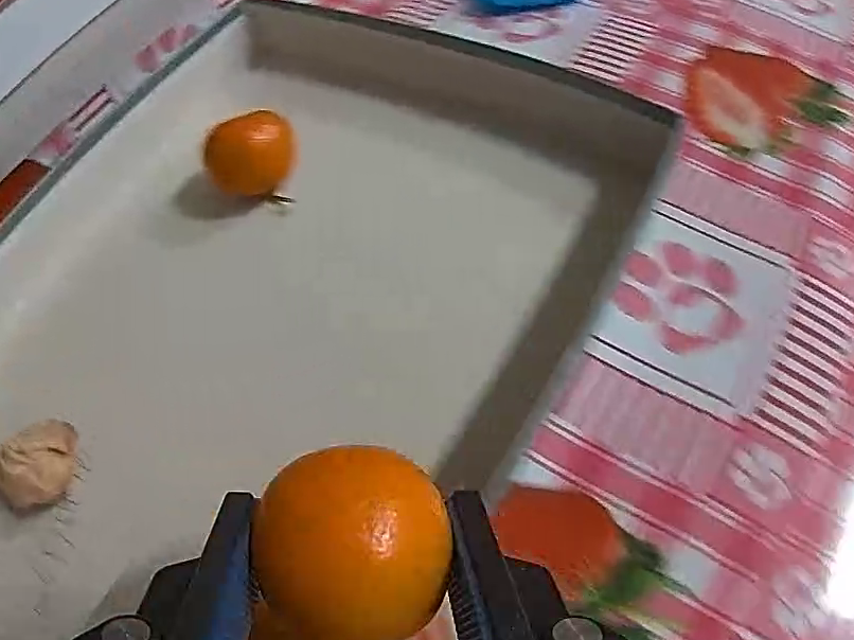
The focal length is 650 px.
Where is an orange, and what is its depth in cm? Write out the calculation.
Position in the image: (348, 528)
Opposite edges: (251, 547), (450, 547)
Size in pixels = 450 - 251 = 199 px
Real size ≈ 3.2 cm
Depth = focal length · real size / size in pixels = 650 · 3.2 / 199 = 10.5 cm
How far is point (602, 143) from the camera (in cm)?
22.2
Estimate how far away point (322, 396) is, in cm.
20.2
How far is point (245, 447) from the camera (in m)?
0.198
